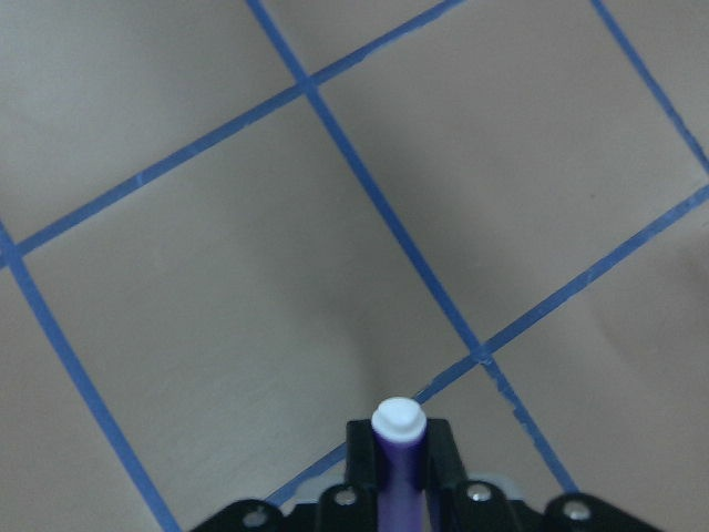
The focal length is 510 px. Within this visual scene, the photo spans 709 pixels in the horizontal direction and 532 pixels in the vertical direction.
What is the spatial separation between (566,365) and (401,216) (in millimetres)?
165

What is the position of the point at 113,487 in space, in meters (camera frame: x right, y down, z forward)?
(-0.163, 0.147, 0.343)

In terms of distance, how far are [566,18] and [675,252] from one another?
209mm

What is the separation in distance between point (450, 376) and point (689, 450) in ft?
0.619

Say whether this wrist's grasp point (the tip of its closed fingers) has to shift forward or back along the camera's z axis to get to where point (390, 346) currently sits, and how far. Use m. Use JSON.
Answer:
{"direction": "forward", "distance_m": 0.212}

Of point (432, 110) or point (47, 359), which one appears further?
point (432, 110)

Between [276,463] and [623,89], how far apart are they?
15.62 inches

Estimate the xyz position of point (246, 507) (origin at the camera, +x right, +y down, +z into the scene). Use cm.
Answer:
(-2.3, 5.0, 10.8)

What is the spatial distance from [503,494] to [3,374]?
361 mm

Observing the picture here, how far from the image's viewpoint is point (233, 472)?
35.1cm

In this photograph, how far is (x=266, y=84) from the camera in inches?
15.42

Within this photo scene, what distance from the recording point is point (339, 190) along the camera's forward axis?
385mm

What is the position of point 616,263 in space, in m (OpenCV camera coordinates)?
(0.200, -0.004, 0.397)

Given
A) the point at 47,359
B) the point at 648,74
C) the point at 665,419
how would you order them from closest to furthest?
the point at 47,359 → the point at 665,419 → the point at 648,74

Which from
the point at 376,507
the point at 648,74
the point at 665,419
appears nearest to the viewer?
the point at 376,507

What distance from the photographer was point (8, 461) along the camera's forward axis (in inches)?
13.36

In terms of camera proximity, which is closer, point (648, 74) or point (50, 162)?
point (50, 162)

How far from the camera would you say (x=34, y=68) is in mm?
377

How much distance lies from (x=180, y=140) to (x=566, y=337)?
32.3cm

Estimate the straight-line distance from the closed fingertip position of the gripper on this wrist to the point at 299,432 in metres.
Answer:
0.213

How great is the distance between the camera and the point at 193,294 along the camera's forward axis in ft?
1.198

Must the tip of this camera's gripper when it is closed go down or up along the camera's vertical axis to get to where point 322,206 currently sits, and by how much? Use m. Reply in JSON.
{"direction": "up", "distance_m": 0.103}

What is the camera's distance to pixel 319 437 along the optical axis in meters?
0.359

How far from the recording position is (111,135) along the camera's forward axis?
37.5 cm

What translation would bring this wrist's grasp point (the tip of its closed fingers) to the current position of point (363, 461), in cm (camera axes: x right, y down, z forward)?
(-1.1, -0.8, -2.9)

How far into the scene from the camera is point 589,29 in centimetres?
42.4
